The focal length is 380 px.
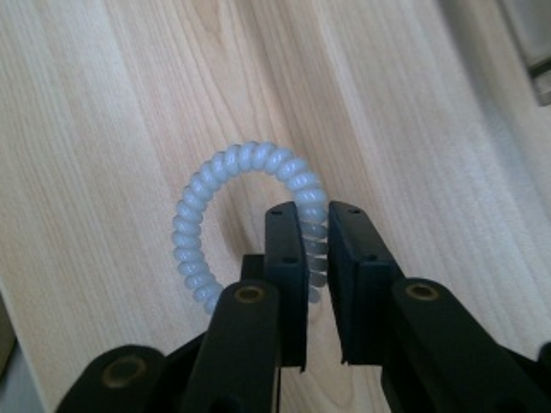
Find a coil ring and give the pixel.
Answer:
[212, 214]

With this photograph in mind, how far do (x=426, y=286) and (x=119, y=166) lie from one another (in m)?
0.124

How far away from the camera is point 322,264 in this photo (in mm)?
99

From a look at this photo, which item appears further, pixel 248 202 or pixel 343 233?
pixel 248 202

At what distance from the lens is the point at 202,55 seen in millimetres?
147

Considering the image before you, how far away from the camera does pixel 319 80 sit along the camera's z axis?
145 millimetres

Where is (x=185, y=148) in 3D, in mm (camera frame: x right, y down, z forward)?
(-36, -23, 148)

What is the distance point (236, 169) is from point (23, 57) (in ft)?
0.389

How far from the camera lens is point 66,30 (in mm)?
150

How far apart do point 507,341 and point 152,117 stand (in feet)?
0.536

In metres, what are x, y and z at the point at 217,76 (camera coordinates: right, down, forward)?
(-0.023, -0.051, 0.147)

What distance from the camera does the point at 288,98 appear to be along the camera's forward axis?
5.73 inches

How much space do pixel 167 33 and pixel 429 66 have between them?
0.103 metres

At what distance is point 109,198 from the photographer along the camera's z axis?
0.150m

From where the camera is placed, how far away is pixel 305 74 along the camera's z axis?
145 millimetres

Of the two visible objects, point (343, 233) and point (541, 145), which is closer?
point (343, 233)

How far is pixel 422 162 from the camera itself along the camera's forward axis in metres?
0.143
